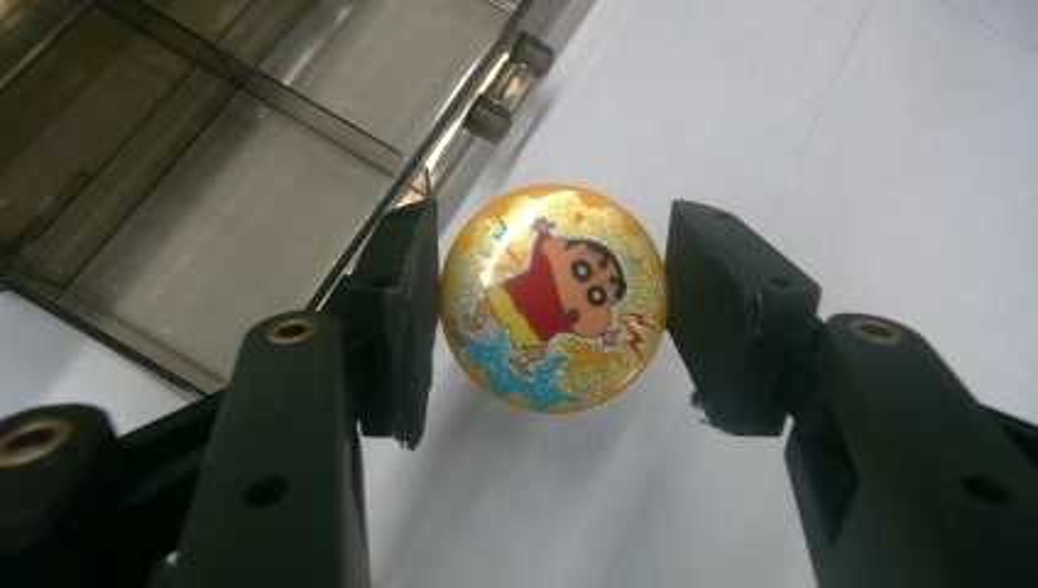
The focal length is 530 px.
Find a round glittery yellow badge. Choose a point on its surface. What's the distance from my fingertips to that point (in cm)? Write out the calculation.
Where the fingertips would meet: pixel (542, 271), depth: about 10.8 cm
Round glittery yellow badge: pixel (552, 287), depth: about 9.3 cm
Forward = object depth - fingertip depth = 9.3 - 10.8 = -1.5 cm
Right of the fingertips: about 0.1 cm
Down from the fingertips: about 0.4 cm
Total distance = sqrt(forward^2 + right^2 + down^2) = sqrt((-1.5)^2 + 0.1^2 + 0.4^2) = 1.6 cm
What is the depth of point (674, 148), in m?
0.169
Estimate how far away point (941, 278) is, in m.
0.166
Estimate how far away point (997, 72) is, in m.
0.192
